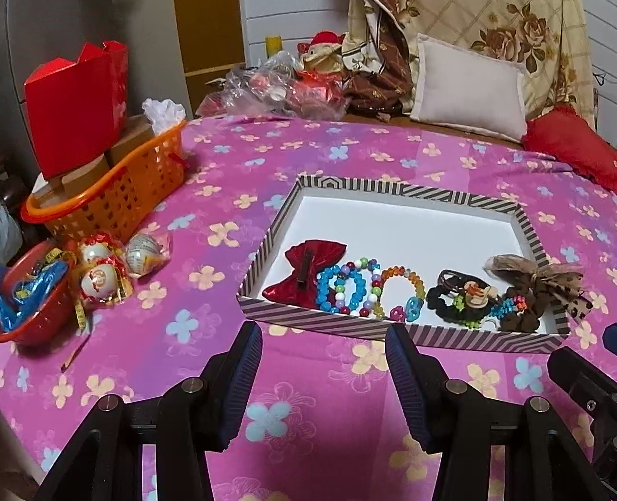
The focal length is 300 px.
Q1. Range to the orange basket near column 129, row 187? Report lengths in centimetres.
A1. 39.1 cm

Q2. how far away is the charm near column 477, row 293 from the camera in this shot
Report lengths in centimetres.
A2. 25.6 cm

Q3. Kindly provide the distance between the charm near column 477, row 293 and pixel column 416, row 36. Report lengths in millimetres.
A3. 998 mm

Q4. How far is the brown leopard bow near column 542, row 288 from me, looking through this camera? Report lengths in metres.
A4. 0.232 m

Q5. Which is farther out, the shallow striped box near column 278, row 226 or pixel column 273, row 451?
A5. The shallow striped box near column 278, row 226

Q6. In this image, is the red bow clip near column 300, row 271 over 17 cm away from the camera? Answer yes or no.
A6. Yes

